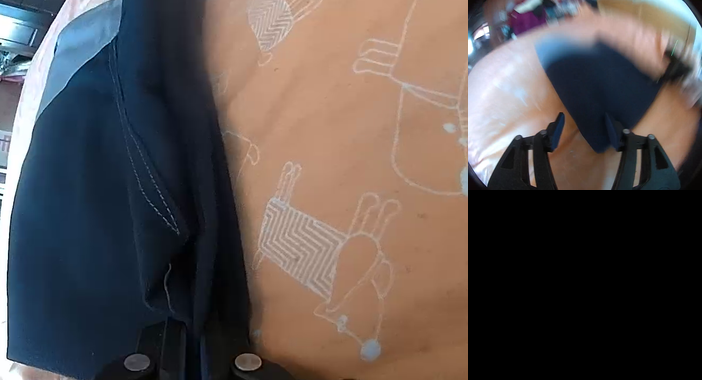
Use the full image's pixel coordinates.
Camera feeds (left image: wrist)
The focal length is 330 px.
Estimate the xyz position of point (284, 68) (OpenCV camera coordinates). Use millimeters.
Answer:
(15, -35, 90)

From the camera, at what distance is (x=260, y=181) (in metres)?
0.09

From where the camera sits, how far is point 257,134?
0.308 ft

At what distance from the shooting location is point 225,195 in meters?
0.10

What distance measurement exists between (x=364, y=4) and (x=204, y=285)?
9.0cm

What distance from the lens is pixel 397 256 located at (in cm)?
5.6

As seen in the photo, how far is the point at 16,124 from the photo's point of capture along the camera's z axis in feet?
2.94

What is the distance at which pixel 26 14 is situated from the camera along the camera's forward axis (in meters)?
2.10

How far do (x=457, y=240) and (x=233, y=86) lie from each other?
8.4 centimetres

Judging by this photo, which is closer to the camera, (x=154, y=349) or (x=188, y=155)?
(x=154, y=349)

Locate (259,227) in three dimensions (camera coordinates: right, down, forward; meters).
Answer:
(0.007, 0.010, 0.087)

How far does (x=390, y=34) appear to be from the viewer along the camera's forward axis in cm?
6.4

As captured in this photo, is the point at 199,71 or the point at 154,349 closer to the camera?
the point at 154,349

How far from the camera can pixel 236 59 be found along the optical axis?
0.11 meters

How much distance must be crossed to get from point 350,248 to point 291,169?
26mm

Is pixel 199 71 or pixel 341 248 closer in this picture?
pixel 341 248
